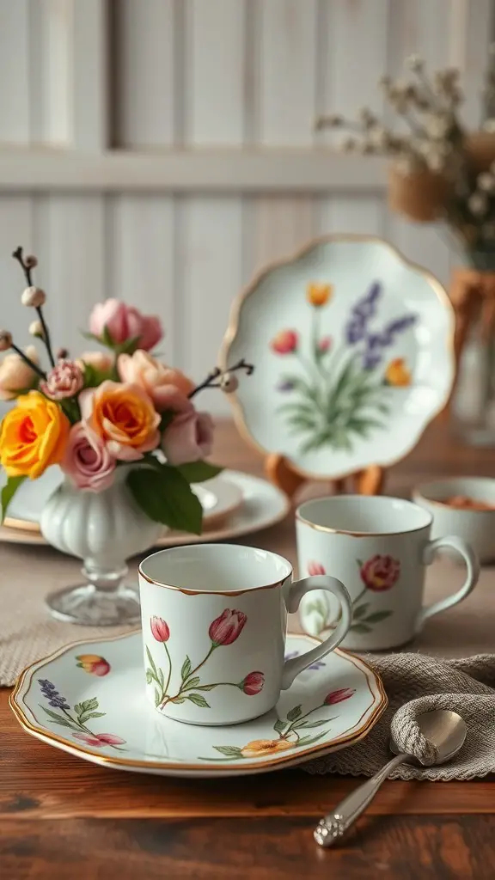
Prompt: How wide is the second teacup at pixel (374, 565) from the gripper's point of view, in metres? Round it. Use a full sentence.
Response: The second teacup at pixel (374, 565) measures 0.11 m across.

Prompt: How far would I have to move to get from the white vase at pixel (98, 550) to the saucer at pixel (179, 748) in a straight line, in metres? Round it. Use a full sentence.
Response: As the crow flies, the white vase at pixel (98, 550) to the saucer at pixel (179, 748) is 0.24 m.

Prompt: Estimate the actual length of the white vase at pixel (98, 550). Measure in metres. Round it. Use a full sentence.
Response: Along its longest axis, the white vase at pixel (98, 550) measures 0.10 m.

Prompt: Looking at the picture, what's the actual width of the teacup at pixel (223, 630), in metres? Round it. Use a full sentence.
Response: The span of the teacup at pixel (223, 630) from edge to edge is 0.11 m.

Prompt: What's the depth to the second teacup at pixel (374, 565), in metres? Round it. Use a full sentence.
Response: In camera coordinates, the second teacup at pixel (374, 565) has a depth of 1.01 m.

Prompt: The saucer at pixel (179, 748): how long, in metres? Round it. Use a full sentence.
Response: The physical length of the saucer at pixel (179, 748) comes to roughly 0.20 m.

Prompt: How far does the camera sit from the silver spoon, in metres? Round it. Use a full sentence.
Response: The distance between the lens and the silver spoon is 0.82 m.

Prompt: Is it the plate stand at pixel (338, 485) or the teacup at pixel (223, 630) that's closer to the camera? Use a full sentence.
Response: Between the teacup at pixel (223, 630) and the plate stand at pixel (338, 485), the nearer to the camera turns out to be the teacup.

